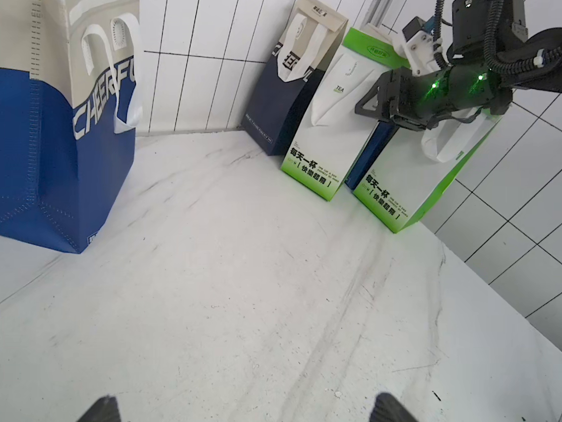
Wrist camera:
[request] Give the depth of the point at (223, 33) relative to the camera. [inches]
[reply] 25.3 in
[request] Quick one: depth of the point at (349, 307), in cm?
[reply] 51.7 cm
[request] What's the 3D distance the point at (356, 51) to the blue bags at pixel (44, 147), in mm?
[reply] 497 mm
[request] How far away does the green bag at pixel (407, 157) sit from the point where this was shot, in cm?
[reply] 66.9 cm
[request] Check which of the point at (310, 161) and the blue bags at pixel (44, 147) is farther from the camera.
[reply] the point at (310, 161)
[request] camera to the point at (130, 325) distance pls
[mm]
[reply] 352 mm
